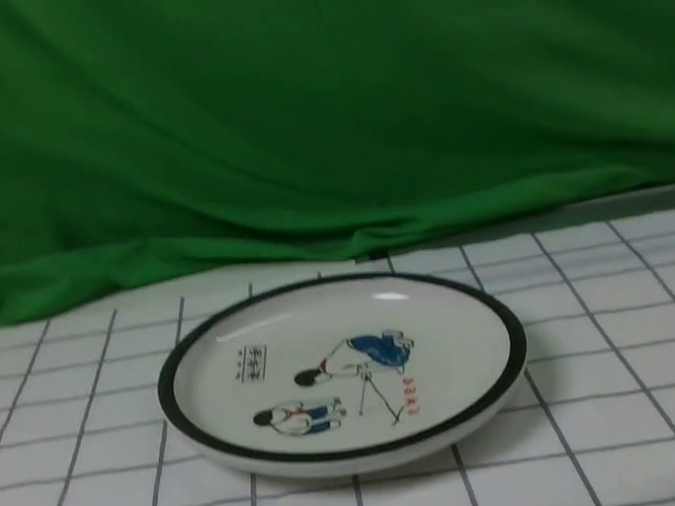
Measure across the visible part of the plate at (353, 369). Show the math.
Real span ≈ 18.2 cm
Edges: (160, 403), (525, 347)
Span in the image = √((525 − 160)² + (403 − 347)²) = 369 px
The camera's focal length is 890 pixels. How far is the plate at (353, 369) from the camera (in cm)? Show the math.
Distance = focal length × real span / span in the image = 890 × 18.2 / 369 = 43.9 cm
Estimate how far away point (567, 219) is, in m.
0.604
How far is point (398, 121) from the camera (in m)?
0.614
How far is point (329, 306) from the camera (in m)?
0.534
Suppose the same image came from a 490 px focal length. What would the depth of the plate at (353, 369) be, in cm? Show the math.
Distance = focal length × real span / span in the image = 490 × 18.2 / 369 = 24.2 cm
